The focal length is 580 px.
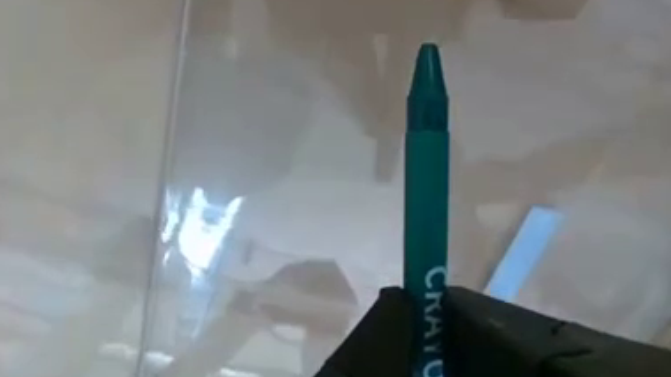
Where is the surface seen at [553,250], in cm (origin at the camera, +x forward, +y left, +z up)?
(15.7, -6.2, -1.8)

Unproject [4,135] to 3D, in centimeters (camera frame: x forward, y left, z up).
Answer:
(13.9, 7.7, 1.2)

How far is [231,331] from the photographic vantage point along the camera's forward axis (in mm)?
184

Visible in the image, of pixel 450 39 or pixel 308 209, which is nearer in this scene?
pixel 450 39

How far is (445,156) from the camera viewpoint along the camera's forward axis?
101 millimetres

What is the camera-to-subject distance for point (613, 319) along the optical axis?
0.176 m

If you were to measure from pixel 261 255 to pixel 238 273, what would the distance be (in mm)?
11

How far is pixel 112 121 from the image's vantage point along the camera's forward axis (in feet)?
0.446

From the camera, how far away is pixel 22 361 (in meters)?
0.196

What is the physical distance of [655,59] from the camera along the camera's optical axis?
0.121 m

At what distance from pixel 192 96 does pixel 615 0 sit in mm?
92

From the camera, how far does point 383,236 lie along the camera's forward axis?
155mm

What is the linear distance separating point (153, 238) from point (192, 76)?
5.2 centimetres

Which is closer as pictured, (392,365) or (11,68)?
(392,365)

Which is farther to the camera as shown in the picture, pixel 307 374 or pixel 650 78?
pixel 307 374

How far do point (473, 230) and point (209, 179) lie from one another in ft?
0.232

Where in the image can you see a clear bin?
[192,158]

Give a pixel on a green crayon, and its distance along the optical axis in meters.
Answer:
(424,193), 0.101 meters

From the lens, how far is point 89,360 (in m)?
0.195
